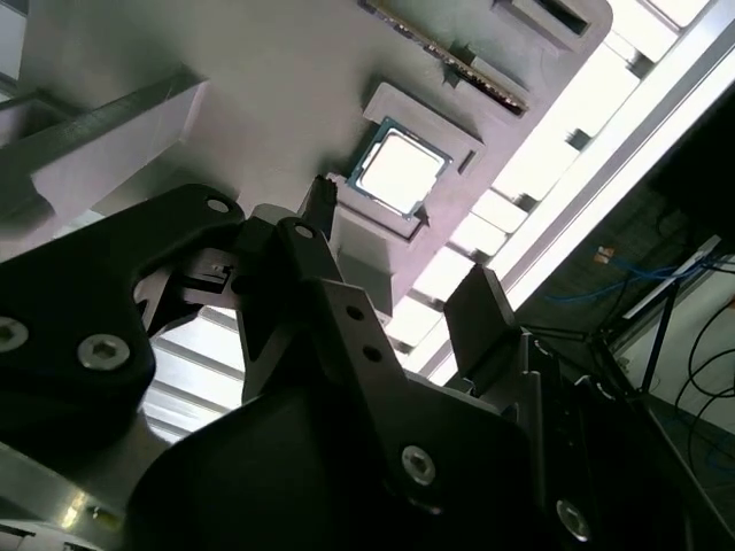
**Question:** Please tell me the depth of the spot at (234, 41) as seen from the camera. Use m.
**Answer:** 0.20 meters

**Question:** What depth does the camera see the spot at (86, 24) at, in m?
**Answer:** 0.19 meters

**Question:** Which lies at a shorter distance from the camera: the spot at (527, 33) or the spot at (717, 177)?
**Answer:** The spot at (527, 33)

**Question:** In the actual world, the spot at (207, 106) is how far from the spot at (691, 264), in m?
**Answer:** 1.07 meters

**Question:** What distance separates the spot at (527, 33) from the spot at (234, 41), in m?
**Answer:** 0.13 meters

